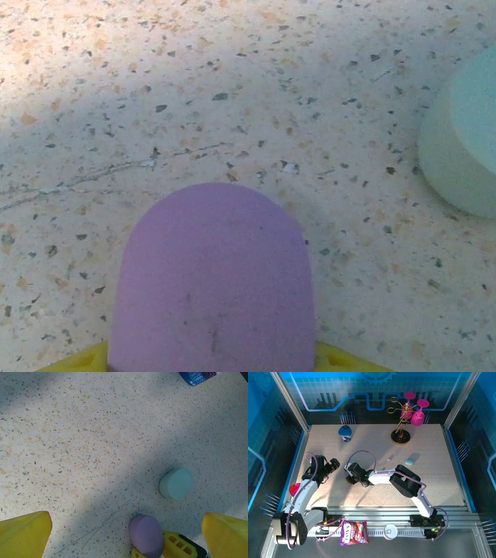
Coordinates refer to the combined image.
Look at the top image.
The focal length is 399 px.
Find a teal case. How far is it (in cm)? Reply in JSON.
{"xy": [484, 135], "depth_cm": 8.6}
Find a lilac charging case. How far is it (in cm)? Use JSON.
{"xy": [210, 317], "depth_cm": 7.5}
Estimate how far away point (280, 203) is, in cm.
11.0
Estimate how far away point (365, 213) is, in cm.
10.7
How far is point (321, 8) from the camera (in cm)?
13.0
